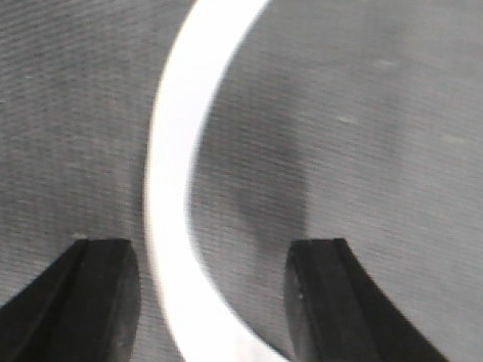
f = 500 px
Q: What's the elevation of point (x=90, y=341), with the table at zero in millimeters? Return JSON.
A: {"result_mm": 55}
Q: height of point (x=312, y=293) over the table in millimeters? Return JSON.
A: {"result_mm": 44}
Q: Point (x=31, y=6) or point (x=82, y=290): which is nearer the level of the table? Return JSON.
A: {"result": "point (x=31, y=6)"}
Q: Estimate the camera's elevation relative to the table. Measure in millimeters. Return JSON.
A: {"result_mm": 121}
